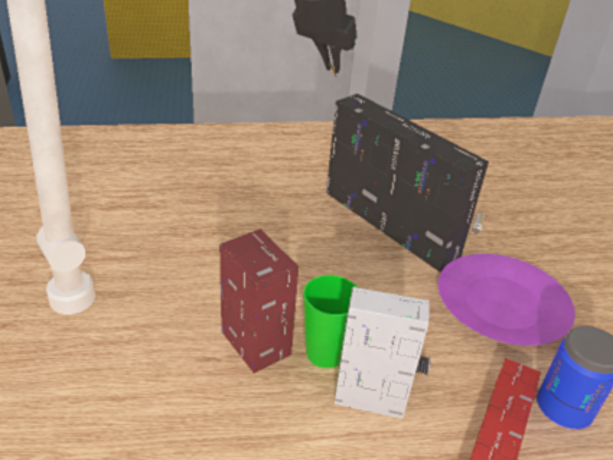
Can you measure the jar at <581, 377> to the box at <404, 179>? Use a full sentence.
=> The Euclidean distance from the jar at <581, 377> to the box at <404, 179> measures 0.401 m.
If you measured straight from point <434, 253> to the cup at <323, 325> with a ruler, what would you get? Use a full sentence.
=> The 3D distance between point <434, 253> and the cup at <323, 325> comes to 0.310 m.
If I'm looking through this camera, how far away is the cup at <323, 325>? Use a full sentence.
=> The cup at <323, 325> appears at a camera distance of 0.792 m.
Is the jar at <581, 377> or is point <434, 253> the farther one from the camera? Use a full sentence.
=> Of the jar at <581, 377> and point <434, 253>, the more distant from the viewpoint is point <434, 253>.
